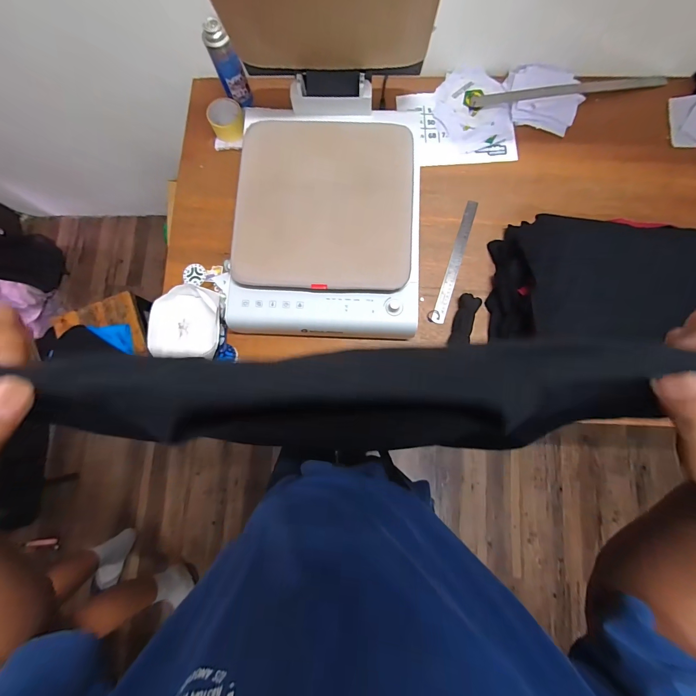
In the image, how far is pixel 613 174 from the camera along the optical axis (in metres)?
0.804

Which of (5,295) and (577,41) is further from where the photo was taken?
(5,295)

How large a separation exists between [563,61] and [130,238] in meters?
1.980

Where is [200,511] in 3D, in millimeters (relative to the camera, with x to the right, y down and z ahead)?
(-686, 758, 1473)

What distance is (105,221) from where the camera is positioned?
174.2 cm

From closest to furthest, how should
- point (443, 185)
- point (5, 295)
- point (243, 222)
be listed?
point (243, 222)
point (443, 185)
point (5, 295)

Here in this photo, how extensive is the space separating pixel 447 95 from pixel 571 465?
60.30 inches

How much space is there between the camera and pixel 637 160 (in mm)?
808

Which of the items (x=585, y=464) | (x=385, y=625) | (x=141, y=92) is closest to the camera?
(x=385, y=625)

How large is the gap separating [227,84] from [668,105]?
1.120 m

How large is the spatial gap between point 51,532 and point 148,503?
1.505 feet

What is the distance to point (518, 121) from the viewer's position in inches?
31.91

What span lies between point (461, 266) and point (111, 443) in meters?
1.725

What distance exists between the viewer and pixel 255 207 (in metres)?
0.701

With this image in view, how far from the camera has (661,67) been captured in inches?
33.17

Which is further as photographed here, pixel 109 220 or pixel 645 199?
pixel 109 220

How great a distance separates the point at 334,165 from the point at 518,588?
1.779 m

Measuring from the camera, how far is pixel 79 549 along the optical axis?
4.846ft

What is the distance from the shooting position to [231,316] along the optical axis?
696mm

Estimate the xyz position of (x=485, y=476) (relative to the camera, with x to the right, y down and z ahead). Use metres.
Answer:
(0.631, 0.588, 1.452)

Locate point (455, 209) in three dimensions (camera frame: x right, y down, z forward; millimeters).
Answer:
(266, -342, 784)

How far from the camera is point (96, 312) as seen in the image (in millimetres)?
1065
